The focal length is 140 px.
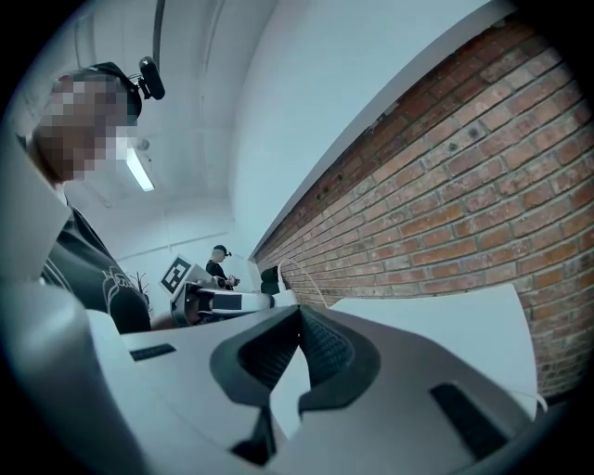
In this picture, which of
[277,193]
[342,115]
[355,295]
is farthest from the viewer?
[277,193]

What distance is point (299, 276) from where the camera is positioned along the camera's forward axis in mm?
1259

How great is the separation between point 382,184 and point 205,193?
3.347 m

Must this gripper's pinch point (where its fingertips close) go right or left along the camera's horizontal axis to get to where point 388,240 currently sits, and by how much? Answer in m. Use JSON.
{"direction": "right", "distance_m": 0.380}

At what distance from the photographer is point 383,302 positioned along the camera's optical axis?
1.783 feet

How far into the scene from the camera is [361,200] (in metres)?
0.587

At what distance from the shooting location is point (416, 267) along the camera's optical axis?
432 mm

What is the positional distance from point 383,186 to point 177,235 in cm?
331.1

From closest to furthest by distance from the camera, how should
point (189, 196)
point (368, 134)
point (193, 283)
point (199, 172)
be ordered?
point (193, 283), point (368, 134), point (199, 172), point (189, 196)

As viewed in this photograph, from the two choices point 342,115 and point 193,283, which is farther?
point 342,115

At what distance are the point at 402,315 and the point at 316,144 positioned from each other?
75.5 centimetres

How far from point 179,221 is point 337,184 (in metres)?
3.165

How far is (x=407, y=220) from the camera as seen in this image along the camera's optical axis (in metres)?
0.434

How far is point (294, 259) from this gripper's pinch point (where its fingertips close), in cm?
115.6

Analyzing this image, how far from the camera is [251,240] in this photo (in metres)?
1.927

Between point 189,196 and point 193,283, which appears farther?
point 189,196

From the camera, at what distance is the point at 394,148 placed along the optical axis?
40.1cm

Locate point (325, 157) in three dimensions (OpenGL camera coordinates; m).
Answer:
(0.118, 0.344, -0.545)

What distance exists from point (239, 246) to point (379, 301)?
268.1 centimetres

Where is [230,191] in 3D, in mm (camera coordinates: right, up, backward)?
(-1384, 957, -2663)

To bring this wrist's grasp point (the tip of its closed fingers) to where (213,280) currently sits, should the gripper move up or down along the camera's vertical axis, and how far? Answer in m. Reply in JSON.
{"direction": "down", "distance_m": 0.025}

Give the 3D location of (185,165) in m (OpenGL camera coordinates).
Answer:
(-1.907, 1.227, -1.847)

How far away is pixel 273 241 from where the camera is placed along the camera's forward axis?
5.285 ft

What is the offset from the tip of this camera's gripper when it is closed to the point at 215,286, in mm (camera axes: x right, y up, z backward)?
(-140, -34, -118)

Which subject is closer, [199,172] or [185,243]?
[199,172]

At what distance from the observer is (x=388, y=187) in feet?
1.539

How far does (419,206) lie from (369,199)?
0.206 meters
